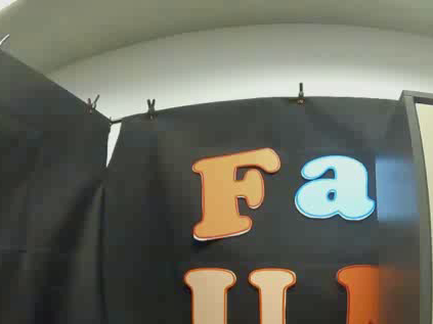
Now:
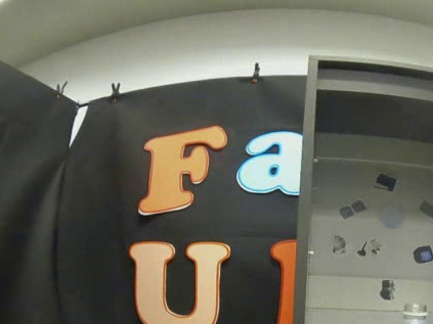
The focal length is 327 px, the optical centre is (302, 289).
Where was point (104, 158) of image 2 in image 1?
[148, 180]
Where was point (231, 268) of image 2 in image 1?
[297, 294]
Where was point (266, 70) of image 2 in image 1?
[310, 90]
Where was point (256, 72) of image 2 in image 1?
[301, 92]
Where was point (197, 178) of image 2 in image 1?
[253, 202]
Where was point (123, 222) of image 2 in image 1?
[174, 247]
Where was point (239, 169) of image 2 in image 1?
[296, 193]
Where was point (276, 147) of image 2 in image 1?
[332, 172]
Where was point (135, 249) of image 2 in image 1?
[191, 276]
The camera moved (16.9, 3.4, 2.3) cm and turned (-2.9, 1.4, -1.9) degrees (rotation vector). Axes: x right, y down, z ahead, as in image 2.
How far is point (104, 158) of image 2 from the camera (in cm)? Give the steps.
Match in image 1: (148, 180)
Lens distortion: too large to triangulate
Depth ≈ 94.5 cm
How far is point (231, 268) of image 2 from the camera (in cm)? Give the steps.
Match in image 1: (297, 294)
Lens distortion: small
Without the rotation = (297, 294) rotated by (2.9, -1.4, 1.9) degrees = (289, 277)
Disparity in x = 289 − 231 = 58 px
Pixels from centre = 289 − 302 = -13 px
Depth = (focal length × move right − pixels from centre × move ahead) / disparity = (327 × 16.9 − (-13) × 2.3) / 58 = (5526.3 − (-29.9)) / 58 = 5556.2 / 58 = 95.8 cm
